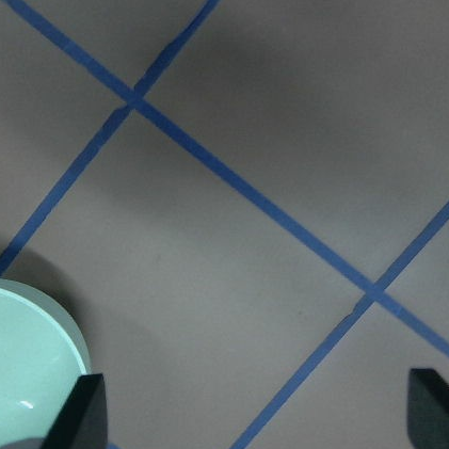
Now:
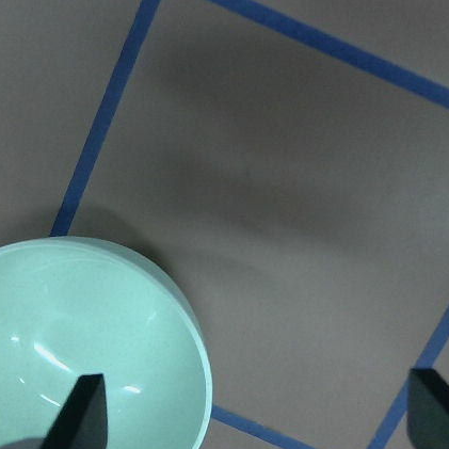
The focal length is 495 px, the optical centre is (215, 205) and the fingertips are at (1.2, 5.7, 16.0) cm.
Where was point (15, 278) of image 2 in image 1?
out of view
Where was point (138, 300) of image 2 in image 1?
[46, 337]
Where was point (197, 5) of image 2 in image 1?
[151, 131]
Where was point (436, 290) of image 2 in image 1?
[273, 376]
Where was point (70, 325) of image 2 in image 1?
out of view
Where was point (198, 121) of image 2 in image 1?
[129, 213]
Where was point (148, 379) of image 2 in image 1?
[41, 398]
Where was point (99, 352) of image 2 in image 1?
[7, 369]
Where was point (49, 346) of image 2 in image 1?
out of view
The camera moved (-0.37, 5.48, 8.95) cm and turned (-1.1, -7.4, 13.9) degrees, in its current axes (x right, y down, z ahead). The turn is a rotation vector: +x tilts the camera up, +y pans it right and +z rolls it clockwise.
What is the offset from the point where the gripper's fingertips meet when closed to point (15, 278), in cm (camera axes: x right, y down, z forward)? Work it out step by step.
Same point in image 1: out of view, so can't triangulate
Estimated depth ≈ 27.7 cm
Right of the camera = (x - centre x) * depth / focal length = (15 - 215) * 27.7 / 495 = -11.2 cm
Down from the camera = (y - centre y) * depth / focal length = (278 - 205) * 27.7 / 495 = 4.1 cm
From the fingertips = (right, down, depth) - fingertips = (-11.2, 4.1, 27.7) - (1.2, 5.7, 16.0) = (-12.4, -1.6, 11.7) cm
Would closing now pinch that exact spot? no
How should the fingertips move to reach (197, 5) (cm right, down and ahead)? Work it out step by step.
Same point in image 1: (151, 131)
Lens distortion: small
With the camera's turn undone = (151, 131) rotated by (1.1, 7.4, -13.9) degrees = (198, 132)
Parallax in y = 132 - 5 = 127 px
Pixels from centre = 132 - 205 = -73 px
Depth = (focal length * move down - pixels from centre * move ahead) / parallax = (495 * 5.48 - (-73) * 8.95) / 127 = (2712.6 - (-653.35)) / 127 = 3365.95 / 127 = 26.5 cm
Right of the camera = (x - centre x) * depth / focal length = (197 - 215) * 26.5 / 495 = -1.0 cm
Down from the camera = (y - centre y) * depth / focal length = (5 - 205) * 26.5 / 495 = -10.7 cm
From the fingertips = (right, down, depth) - fingertips = (-1.0, -10.7, 26.5) - (1.2, 5.7, 16.0) = (-2.2, -16.4, 10.5) cm
Would closing now pinch that exact spot? no
